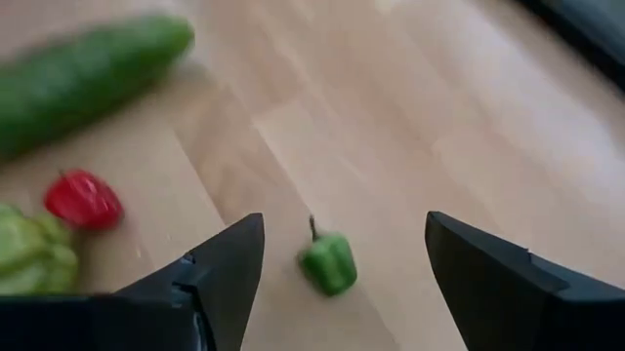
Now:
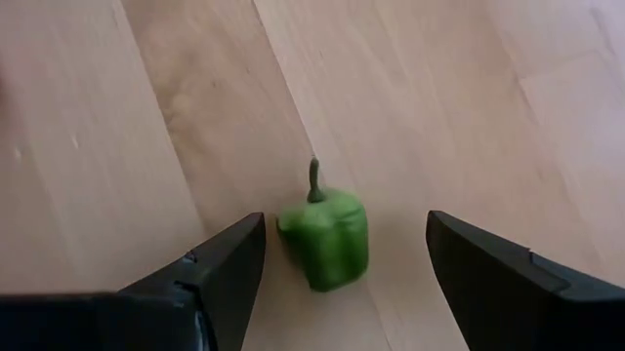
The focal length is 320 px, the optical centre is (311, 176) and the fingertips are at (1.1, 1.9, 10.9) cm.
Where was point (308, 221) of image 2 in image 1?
[314, 250]
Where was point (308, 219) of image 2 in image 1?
[313, 249]
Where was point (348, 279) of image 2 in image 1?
[345, 285]
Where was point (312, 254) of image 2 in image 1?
[319, 270]
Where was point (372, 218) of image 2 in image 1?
[357, 247]
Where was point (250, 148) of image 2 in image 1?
[273, 220]
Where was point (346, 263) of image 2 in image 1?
[342, 274]
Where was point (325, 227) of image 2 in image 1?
[324, 252]
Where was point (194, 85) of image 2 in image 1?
[234, 189]
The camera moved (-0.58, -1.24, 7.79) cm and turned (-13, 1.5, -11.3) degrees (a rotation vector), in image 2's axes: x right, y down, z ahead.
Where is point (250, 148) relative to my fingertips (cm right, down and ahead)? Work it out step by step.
Same point in image 1: (273, 220)
Lens distortion: small, but the parallax is too slight for a reliable depth
Depth ≈ 12.7 cm
Right of the camera = (x - centre x) * depth / focal length = (250 - 311) * 12.7 / 320 = -2.4 cm
Down from the camera = (y - centre y) * depth / focal length = (148 - 176) * 12.7 / 320 = -1.1 cm
Offset = (right, down, depth) - fingertips = (-2.4, -1.1, 12.7) - (1.1, 1.9, 10.9) = (-3.5, -3.0, 1.8) cm
Between the fingers? no
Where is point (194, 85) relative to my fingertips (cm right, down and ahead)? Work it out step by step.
Same point in image 1: (234, 189)
Lens distortion: small
With the camera's turn undone = (234, 189) rotated by (13, -1.5, 11.3) degrees = (229, 99)
Parallax in x = 229 - 194 = 35 px
Pixels from centre = 229 - 311 = -82 px
Depth = (focal length * move right - pixels from centre * move ahead) / parallax = (320 * (-0.58) - (-82) * 7.79) / 35 = (-185.6 - (-638.78)) / 35 = 453.18 / 35 = 12.9 cm
Right of the camera = (x - centre x) * depth / focal length = (194 - 311) * 12.9 / 320 = -4.7 cm
Down from the camera = (y - centre y) * depth / focal length = (85 - 176) * 12.9 / 320 = -3.7 cm
Offset = (right, down, depth) - fingertips = (-4.7, -3.7, 12.9) - (1.1, 1.9, 10.9) = (-5.8, -5.6, 2.0) cm
Between the fingers? no
